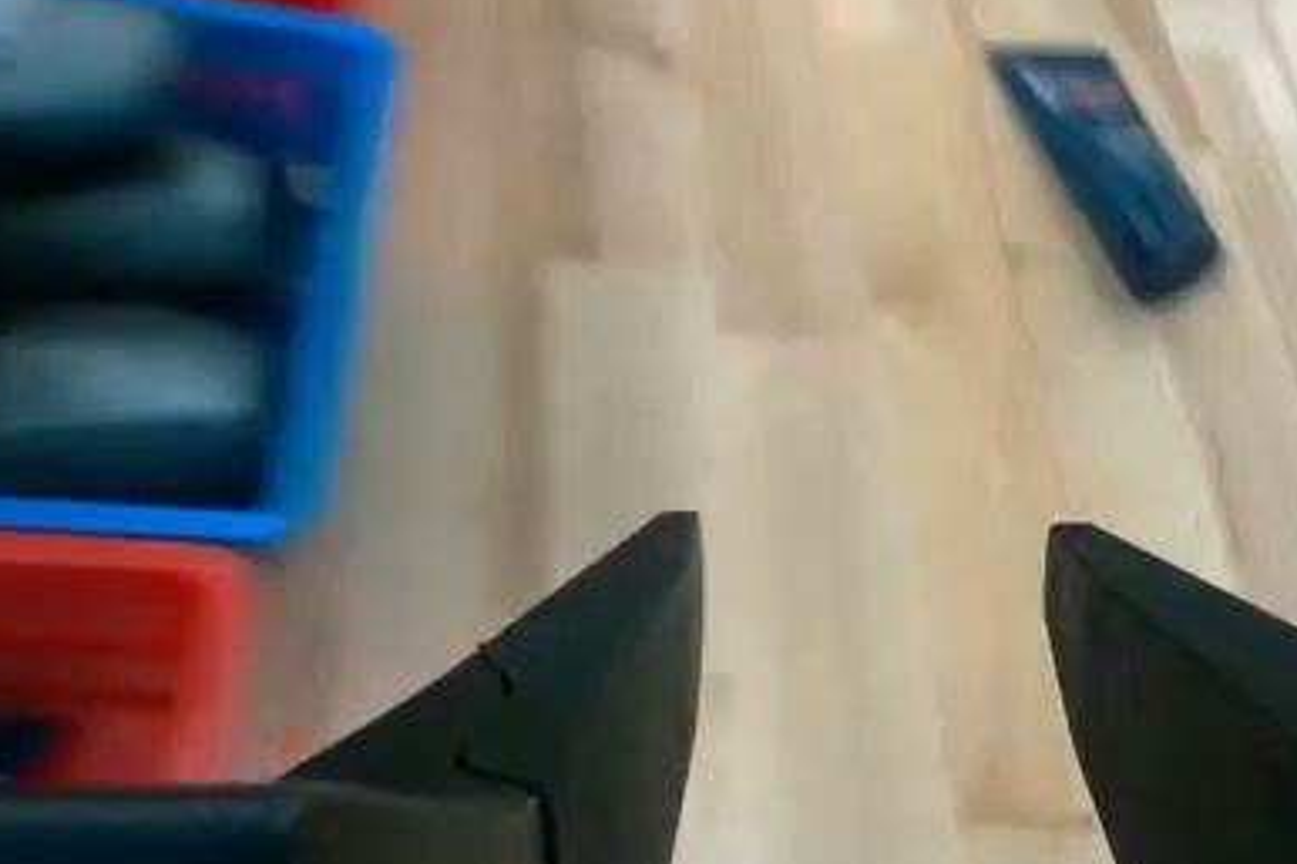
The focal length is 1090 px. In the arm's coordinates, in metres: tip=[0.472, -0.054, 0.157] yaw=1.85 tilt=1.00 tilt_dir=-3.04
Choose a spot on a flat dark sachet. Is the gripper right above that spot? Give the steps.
Flat dark sachet: pixel (1107, 173)
Where the gripper would land: (657, 855)
Gap right in the picture ≈ 0.116 m
Gap up in the picture ≈ 0.186 m
Picture right, in the arm's axes = (cos(yaw), sin(yaw)) = (cos(1.85), sin(1.85)) = (-0.276, 0.961)
Picture up, in the arm's axes = (-sin(yaw), cos(yaw)) = (-0.961, -0.276)
Move = gap right × picture right + gap up × picture up = 0.116 × (-0.276, 0.961) + 0.186 × (-0.961, -0.276) = (-0.211, 0.060) m
Target = tip + move = (0.472, -0.054) + (-0.211, 0.060) = (0.261, 0.006) m
Distance to move = √((-0.211)² + 0.060²) = 0.219 m
Lined up (within 0.02 m)? 0.219 ≥ 0.02, so no
